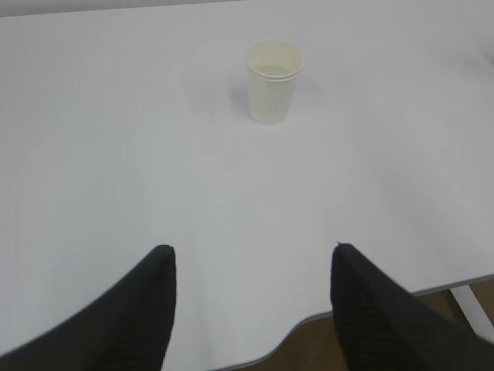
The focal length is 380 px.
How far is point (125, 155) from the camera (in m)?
0.46
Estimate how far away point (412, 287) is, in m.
0.37
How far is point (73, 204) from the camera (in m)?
0.42
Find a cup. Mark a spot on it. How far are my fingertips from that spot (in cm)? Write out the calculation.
Where the fingertips would meet: at (254, 273), depth ≈ 12.0 cm
Cup: at (275, 61), depth ≈ 47.9 cm
Ahead = object depth − fingertip depth = 47.9 − 12.0 = 35.9 cm
Right of the fingertips ≈ 3.3 cm
Down from the fingertips ≈ -17.2 cm
Straight-line distance = √(ahead² + right² + down²) = √(35.9² + 3.3² + (-17.2)²) = 39.9 cm
